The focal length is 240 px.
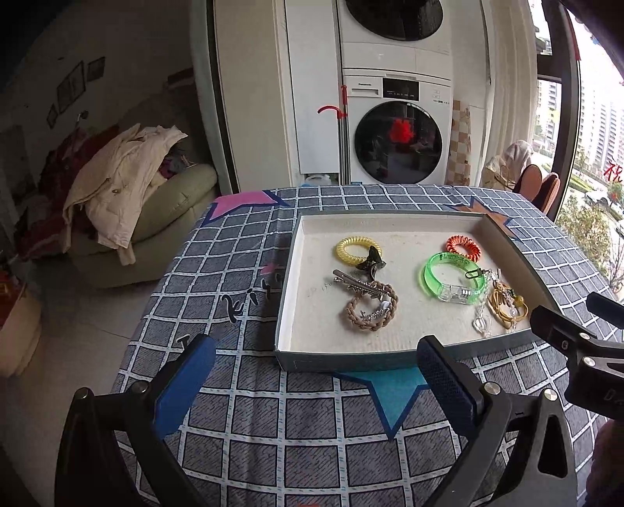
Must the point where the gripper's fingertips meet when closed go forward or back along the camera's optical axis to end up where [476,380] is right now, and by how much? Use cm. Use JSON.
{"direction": "back", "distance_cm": 6.6}

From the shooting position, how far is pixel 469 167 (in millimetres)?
1174

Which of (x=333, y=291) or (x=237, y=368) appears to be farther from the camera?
(x=333, y=291)

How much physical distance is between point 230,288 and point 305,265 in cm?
9.4

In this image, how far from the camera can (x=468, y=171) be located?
3.884 feet

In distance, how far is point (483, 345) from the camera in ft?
0.52

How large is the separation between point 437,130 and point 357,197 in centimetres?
103.4

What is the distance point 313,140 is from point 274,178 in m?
0.37

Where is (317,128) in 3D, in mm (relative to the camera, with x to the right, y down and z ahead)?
(14, -741, 1136)

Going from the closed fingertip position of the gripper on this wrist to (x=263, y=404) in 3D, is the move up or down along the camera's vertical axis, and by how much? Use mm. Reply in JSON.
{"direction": "down", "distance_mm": 72}

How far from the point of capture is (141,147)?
759 mm

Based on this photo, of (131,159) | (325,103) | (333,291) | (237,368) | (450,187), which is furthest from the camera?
(325,103)

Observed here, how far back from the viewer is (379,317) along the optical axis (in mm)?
211

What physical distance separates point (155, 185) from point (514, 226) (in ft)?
3.91

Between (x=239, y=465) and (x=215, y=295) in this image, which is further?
(x=215, y=295)

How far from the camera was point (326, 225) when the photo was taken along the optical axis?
1.082 ft

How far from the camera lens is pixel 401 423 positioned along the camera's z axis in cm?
14.3

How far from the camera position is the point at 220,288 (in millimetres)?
270

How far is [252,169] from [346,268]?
35.98 inches

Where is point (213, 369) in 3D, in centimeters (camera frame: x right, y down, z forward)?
(-9.0, 9.3, 18.9)

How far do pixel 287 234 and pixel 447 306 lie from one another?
235 millimetres

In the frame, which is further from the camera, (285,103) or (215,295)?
(285,103)

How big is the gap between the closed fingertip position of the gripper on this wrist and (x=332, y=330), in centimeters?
8.7

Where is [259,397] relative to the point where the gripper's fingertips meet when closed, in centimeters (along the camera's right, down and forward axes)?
(-4.4, 6.9, 3.8)

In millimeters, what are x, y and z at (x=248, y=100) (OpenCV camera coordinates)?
(-272, -685, 792)

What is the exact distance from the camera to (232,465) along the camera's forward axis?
12.4 cm

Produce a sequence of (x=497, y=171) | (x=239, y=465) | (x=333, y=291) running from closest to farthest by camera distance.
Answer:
1. (x=239, y=465)
2. (x=333, y=291)
3. (x=497, y=171)
